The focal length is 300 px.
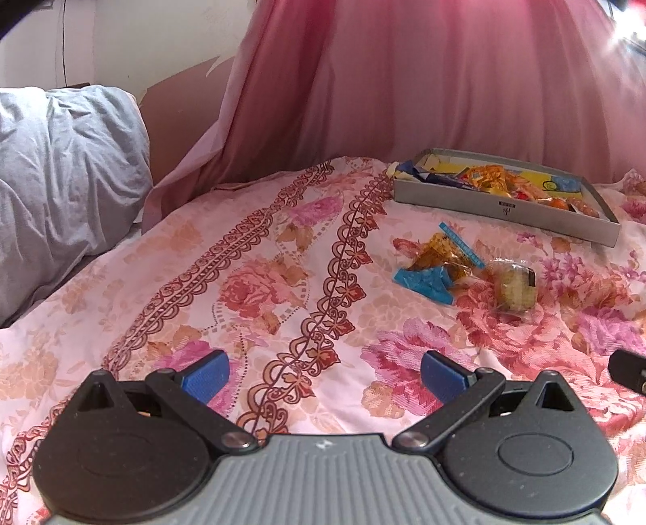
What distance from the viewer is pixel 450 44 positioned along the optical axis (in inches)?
18.90

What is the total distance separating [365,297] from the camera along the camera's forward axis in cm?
32.0

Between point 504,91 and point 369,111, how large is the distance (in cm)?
32.7

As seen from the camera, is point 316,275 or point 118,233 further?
point 118,233

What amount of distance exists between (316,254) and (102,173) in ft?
1.374

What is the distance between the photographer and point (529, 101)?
0.471 m

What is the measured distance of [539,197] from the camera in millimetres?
338

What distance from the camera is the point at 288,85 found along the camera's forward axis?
1.844 ft

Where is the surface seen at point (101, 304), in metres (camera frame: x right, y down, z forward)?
(-0.293, 0.031, 0.310)

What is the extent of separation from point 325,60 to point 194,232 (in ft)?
1.440

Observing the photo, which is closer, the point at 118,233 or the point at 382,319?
the point at 382,319

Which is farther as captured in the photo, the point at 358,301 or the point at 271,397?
the point at 358,301

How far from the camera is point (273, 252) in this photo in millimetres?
400

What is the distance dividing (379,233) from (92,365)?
1.216ft

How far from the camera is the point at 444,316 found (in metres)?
0.288

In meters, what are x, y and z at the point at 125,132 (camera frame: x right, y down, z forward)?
(-0.402, -0.298, 0.446)

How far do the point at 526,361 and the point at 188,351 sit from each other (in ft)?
1.036

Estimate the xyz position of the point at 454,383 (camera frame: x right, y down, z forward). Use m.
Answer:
(0.049, 0.039, 0.101)

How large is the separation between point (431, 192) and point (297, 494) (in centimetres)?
41.1

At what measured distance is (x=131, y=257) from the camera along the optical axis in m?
0.380

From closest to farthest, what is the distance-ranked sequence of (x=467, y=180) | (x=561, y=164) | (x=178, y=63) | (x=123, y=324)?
(x=123, y=324) → (x=467, y=180) → (x=561, y=164) → (x=178, y=63)

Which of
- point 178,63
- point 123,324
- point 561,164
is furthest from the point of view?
point 178,63

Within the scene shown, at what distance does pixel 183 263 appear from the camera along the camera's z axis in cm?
37.7
